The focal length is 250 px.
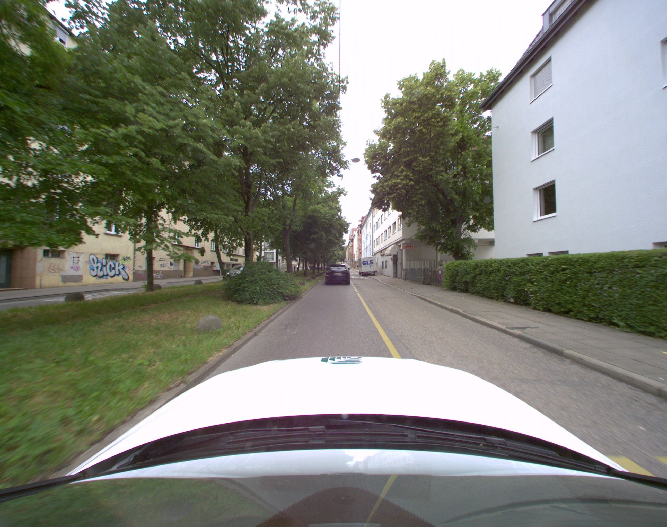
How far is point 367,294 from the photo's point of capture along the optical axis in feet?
42.5

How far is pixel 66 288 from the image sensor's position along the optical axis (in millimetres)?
16965

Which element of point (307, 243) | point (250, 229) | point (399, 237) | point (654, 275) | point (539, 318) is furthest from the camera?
point (399, 237)

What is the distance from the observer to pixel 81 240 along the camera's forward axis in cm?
459

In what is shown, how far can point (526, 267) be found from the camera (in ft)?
27.6

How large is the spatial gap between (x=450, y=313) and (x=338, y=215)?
895 inches

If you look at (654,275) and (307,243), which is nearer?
(654,275)

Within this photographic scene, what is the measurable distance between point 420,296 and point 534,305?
4.68 meters

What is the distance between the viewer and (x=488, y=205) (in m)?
17.9

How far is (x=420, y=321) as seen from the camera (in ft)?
21.7

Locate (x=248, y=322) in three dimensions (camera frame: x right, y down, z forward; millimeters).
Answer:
(-2059, 1362, 5745)

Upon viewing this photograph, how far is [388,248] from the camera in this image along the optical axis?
29.7 metres

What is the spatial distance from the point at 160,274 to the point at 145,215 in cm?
1968

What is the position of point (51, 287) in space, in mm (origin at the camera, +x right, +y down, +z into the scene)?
(-18436, 1620, 16028)

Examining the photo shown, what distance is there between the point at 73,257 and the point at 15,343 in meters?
20.2

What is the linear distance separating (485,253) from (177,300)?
94.9ft

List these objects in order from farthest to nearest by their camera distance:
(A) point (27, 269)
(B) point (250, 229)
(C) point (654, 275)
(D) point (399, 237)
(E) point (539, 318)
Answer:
(D) point (399, 237)
(A) point (27, 269)
(B) point (250, 229)
(E) point (539, 318)
(C) point (654, 275)

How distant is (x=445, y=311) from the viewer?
8460 mm

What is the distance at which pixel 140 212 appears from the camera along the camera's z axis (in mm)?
9956

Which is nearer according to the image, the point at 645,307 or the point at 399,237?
the point at 645,307

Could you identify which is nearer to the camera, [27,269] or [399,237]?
[27,269]

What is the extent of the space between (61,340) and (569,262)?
436 inches

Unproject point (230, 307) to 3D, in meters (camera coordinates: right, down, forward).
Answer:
(-3.30, 1.37, 7.67)
